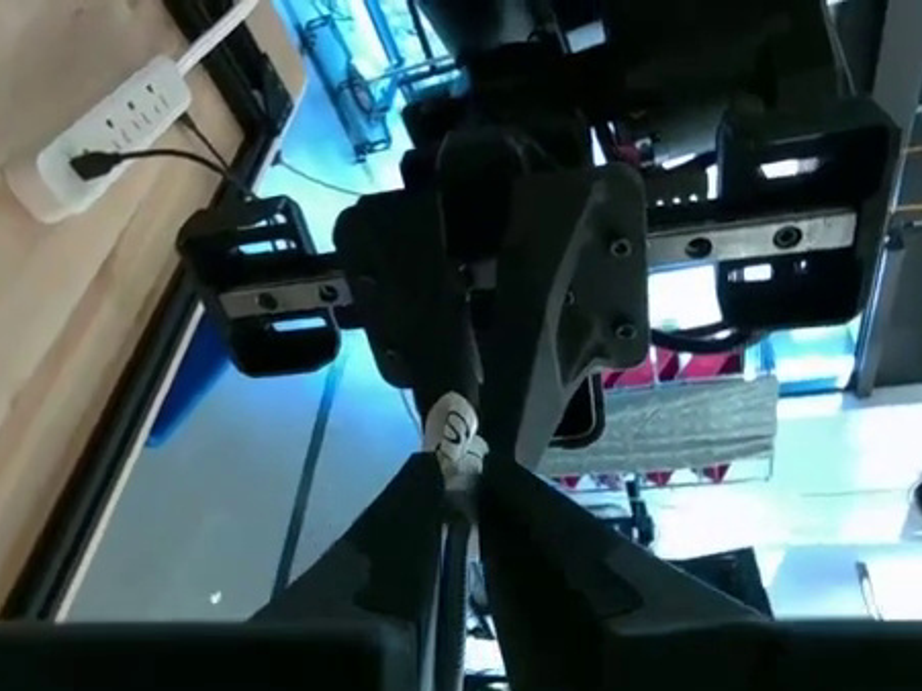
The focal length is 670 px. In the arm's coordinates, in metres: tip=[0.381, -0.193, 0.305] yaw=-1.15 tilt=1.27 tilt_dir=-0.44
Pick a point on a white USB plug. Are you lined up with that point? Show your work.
White USB plug: at (450, 432)
Spot straight below the gripper: left of the picture
Offset right in the picture ~ -0.002 m
Offset up in the picture ~ 0.008 m
Picture right, in the arm's axes = (cos(yaw), sin(yaw)) = (cos(-1.15), sin(-1.15)) = (0.408, -0.913)
Picture up, in the arm's axes = (-sin(yaw), cos(yaw)) = (0.913, 0.408)
Move = offset right * picture right + offset up * picture up = -0.002 * (0.408, -0.913) + 0.008 * (0.913, 0.408) = (0.006, 0.005) m
New position = tip + move = (0.381, -0.193) + (0.006, 0.005) = (0.387, -0.188) m
Distance to move = sqrt(0.006**2 + 0.005**2) = 0.008 m
Lined up (within 0.02 m)? 0.008 < 0.02, so yes
